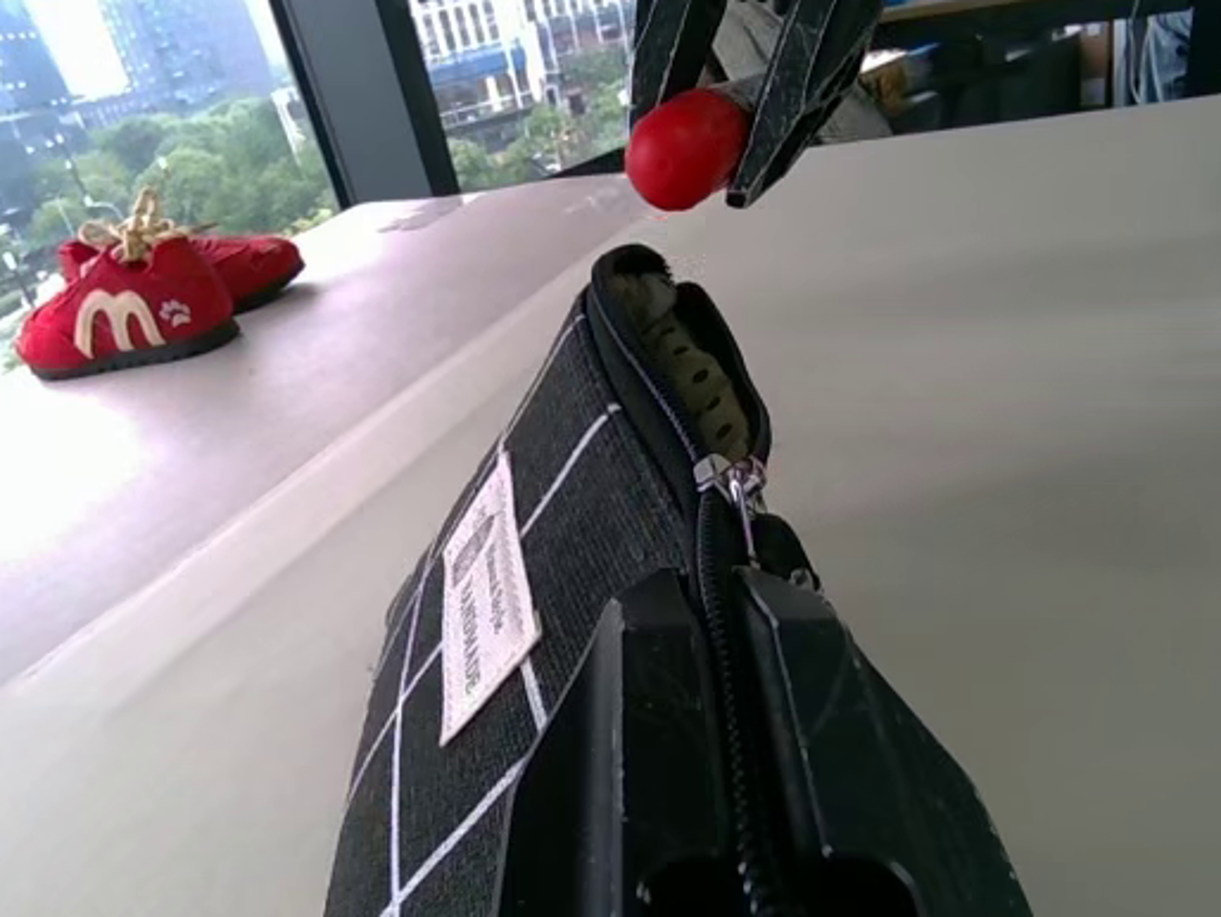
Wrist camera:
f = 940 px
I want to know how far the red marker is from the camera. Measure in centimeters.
16.0
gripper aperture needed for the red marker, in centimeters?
2.2
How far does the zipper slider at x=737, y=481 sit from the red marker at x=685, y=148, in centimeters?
7.3
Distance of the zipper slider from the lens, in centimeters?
12.1
